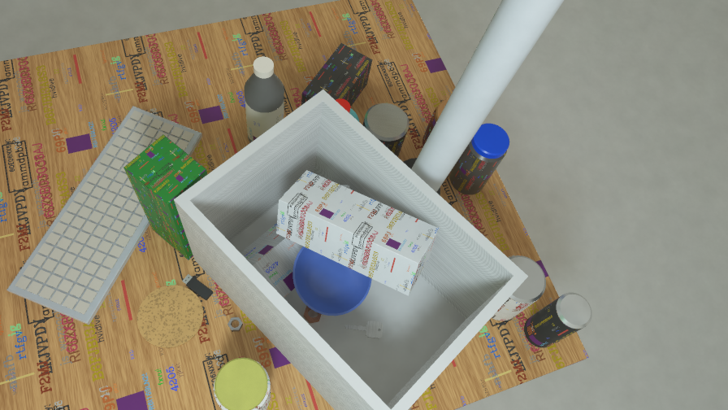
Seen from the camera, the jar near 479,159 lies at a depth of 958 millimeters.
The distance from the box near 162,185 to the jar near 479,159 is 481 millimeters.
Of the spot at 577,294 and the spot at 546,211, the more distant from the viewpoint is the spot at 546,211.
